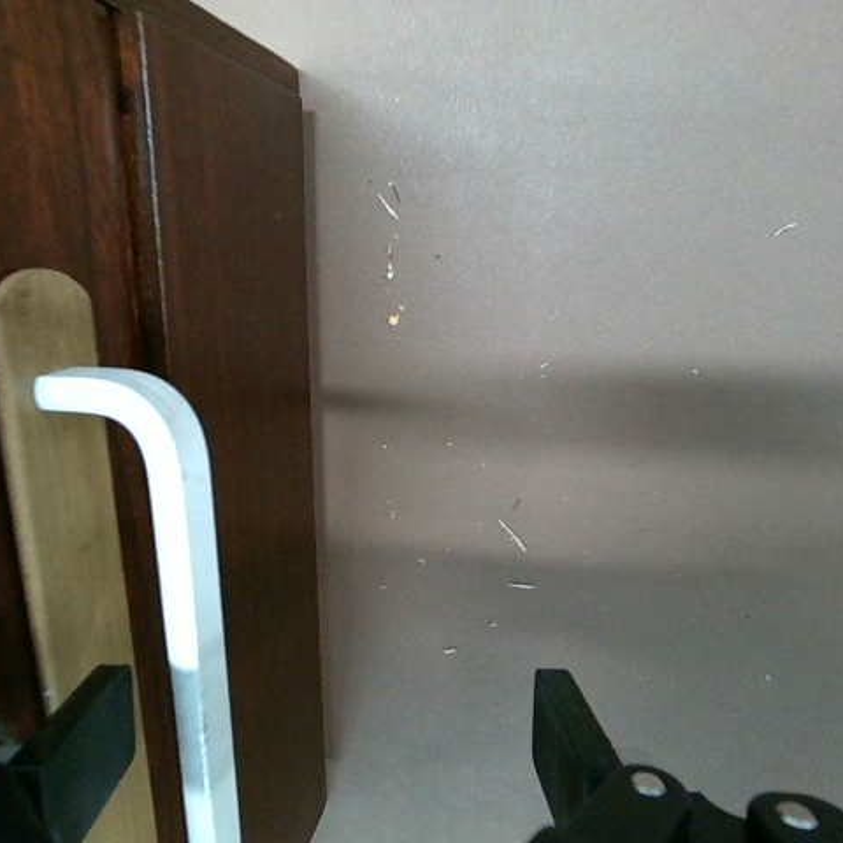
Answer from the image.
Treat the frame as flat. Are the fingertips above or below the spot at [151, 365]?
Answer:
below
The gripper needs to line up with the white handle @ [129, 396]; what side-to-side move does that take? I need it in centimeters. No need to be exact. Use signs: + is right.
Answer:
-4
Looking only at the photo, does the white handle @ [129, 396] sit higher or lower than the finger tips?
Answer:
higher
